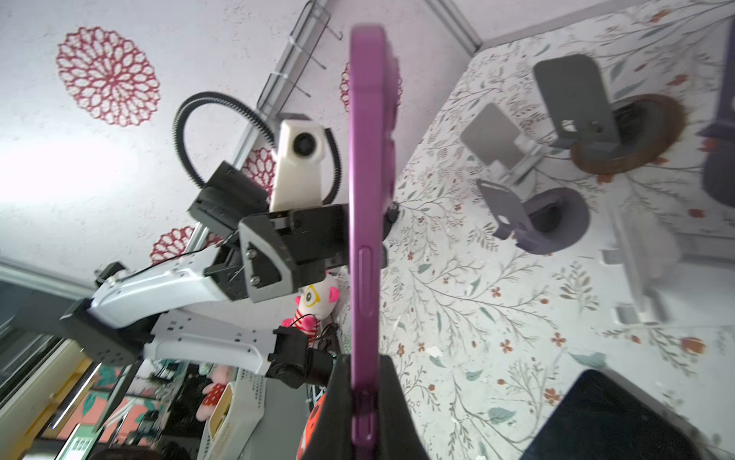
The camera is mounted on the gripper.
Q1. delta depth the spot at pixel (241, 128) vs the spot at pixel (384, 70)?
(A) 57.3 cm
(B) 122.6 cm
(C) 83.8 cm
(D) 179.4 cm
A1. (A)

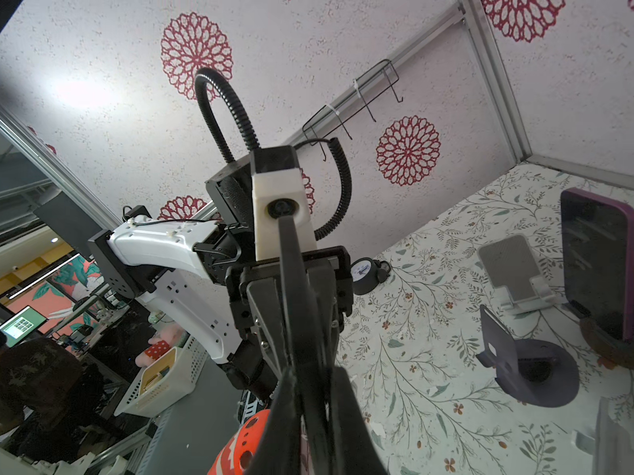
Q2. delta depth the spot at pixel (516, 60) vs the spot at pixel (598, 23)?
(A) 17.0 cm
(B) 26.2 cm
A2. (A)

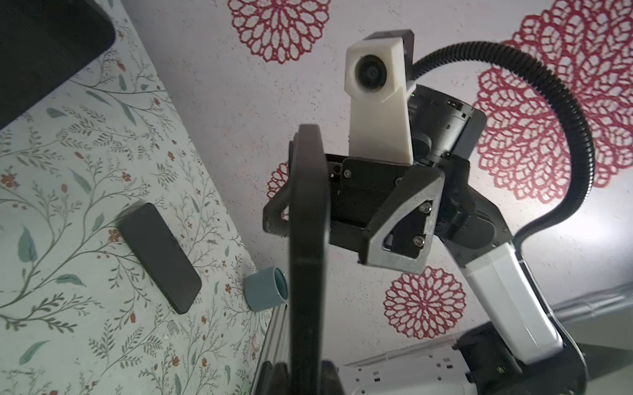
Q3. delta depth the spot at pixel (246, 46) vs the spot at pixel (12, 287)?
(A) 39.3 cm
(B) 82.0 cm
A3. (A)

